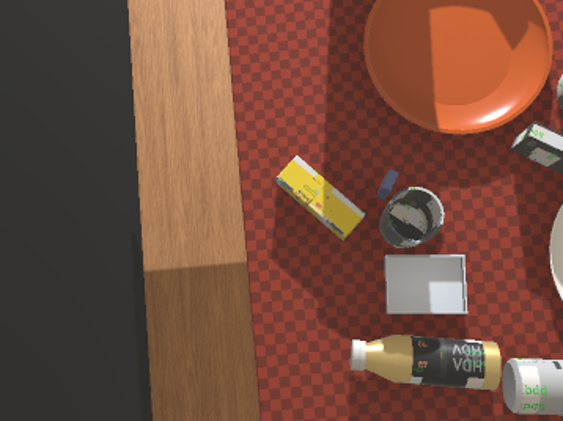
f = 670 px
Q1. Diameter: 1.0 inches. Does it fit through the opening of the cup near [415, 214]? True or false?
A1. True.

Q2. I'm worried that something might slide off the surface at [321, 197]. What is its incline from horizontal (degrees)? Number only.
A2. 0

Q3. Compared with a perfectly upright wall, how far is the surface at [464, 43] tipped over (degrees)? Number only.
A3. 90

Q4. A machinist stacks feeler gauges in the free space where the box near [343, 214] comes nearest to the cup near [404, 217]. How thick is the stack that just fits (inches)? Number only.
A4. 0.6

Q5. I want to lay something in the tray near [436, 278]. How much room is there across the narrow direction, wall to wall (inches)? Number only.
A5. 2.3

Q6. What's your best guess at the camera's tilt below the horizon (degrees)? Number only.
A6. 81

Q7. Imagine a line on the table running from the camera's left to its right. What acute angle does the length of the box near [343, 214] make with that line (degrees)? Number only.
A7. 42

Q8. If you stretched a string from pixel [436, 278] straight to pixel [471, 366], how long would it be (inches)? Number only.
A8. 4.0

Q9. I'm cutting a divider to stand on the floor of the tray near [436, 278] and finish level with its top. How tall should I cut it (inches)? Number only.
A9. 0.4

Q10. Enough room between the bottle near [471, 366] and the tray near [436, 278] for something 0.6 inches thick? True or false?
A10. True.

